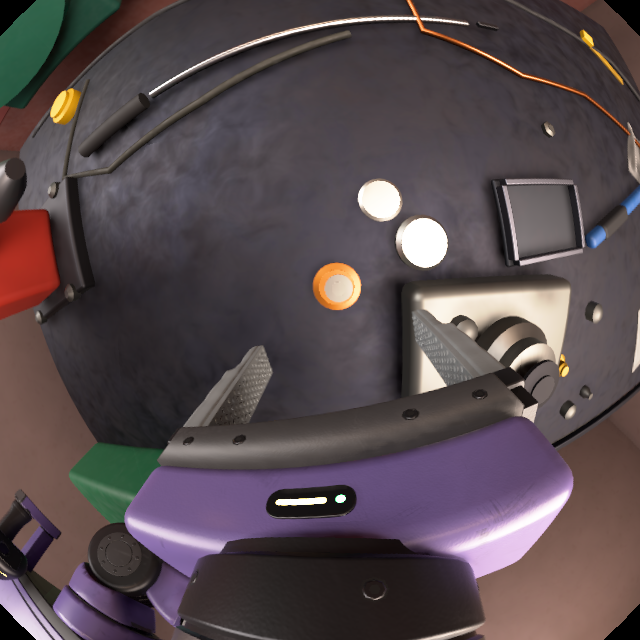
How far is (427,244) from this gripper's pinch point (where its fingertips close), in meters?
0.27

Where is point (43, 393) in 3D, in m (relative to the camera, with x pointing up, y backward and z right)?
(-0.538, -1.038, -2.024)

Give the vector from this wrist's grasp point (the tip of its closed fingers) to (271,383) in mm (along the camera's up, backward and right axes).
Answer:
(-104, -294, -107)

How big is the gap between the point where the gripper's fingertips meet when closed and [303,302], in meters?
0.25

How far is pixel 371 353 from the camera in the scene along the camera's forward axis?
445mm

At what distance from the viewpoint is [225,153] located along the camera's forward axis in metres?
0.36

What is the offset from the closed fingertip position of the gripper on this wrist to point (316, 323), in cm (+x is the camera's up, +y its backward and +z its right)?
(1.1, -25.1, -2.0)

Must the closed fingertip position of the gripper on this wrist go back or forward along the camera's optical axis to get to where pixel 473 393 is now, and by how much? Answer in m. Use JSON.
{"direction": "back", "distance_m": 0.124}

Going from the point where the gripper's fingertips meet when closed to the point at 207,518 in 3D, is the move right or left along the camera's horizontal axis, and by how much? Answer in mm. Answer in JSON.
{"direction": "left", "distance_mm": 39}

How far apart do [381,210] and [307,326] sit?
0.23 metres

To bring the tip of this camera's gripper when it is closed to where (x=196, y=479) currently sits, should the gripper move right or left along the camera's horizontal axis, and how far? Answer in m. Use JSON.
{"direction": "left", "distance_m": 0.047}

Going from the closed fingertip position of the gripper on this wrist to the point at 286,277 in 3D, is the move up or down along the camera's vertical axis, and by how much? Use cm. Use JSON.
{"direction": "up", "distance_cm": 8.7}

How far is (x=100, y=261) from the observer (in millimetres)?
428

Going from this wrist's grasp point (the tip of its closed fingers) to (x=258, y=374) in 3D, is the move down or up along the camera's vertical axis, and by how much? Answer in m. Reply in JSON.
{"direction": "down", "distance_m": 0.019}

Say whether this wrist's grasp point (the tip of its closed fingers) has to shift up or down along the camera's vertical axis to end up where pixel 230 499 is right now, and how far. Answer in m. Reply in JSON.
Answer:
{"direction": "down", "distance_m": 0.024}

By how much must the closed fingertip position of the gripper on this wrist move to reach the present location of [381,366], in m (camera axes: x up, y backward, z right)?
(-0.067, -0.267, 0.097)

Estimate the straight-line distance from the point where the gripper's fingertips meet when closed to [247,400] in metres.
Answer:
0.08

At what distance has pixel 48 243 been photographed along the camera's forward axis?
0.35 meters

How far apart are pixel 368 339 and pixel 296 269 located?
17.0 cm

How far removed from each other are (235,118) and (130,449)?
0.90 m
